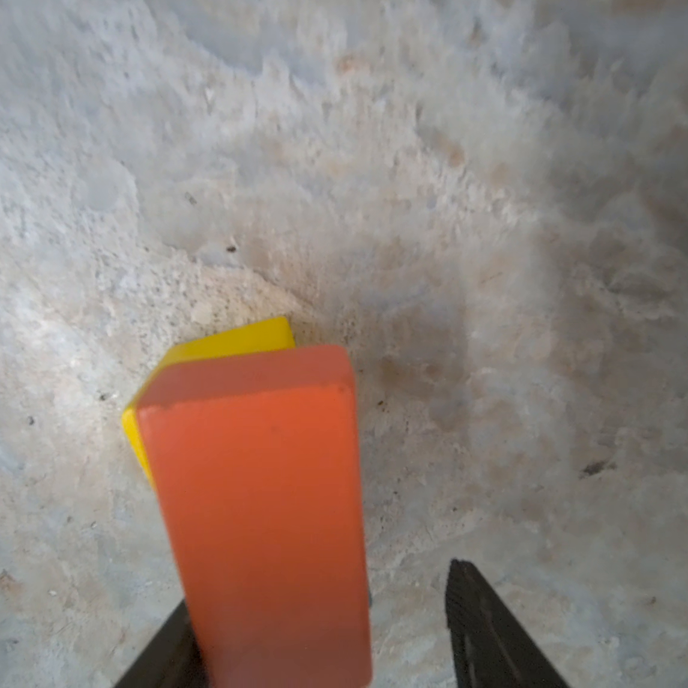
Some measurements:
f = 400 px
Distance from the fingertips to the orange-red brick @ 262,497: 49 mm.
